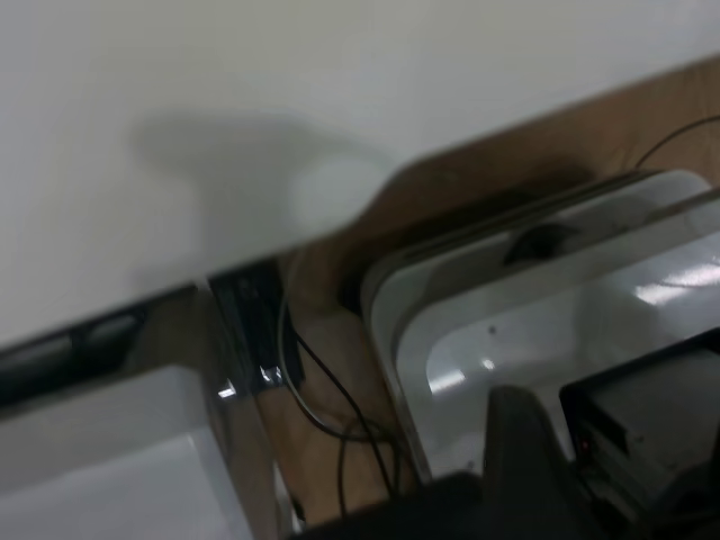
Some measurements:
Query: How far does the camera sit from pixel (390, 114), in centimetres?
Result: 40.2 centimetres
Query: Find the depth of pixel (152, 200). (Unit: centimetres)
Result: 38.9 centimetres
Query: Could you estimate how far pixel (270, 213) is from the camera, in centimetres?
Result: 40.3 centimetres
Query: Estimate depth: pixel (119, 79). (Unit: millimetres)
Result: 371 millimetres
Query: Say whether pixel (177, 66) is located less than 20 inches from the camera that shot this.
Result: Yes
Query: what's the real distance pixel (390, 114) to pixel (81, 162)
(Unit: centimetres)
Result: 17.4 centimetres
